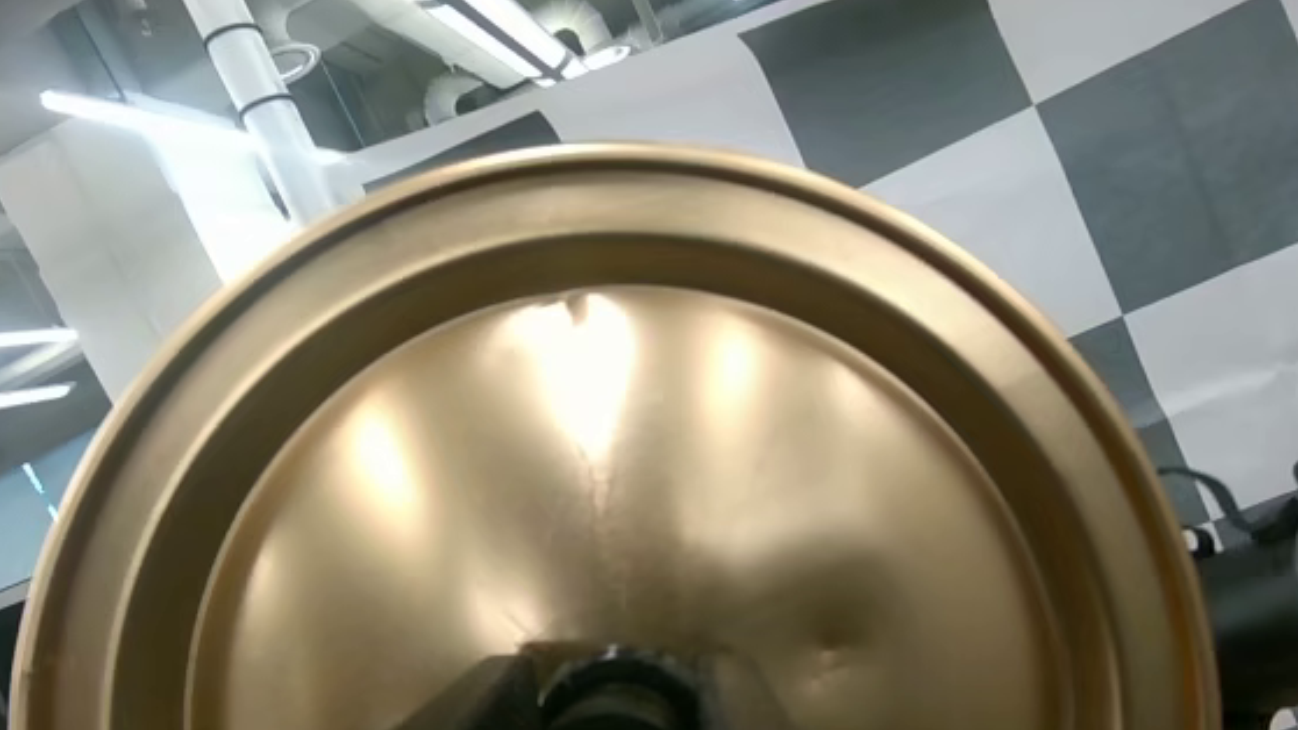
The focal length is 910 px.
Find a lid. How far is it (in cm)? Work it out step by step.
Location: (645, 396)
Opposite edges: (71, 490), (1198, 604)
Size in pixels = sqrt((1198 - 71)^2 + (604 - 490)^2) = 1133 px
Actual size ≈ 17.7 cm
Depth = focal length * actual size / size in pixels = 910 * 17.7 / 1133 = 14.2 cm
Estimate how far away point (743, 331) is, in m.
0.15
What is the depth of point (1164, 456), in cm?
62.8
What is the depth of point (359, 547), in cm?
14.6
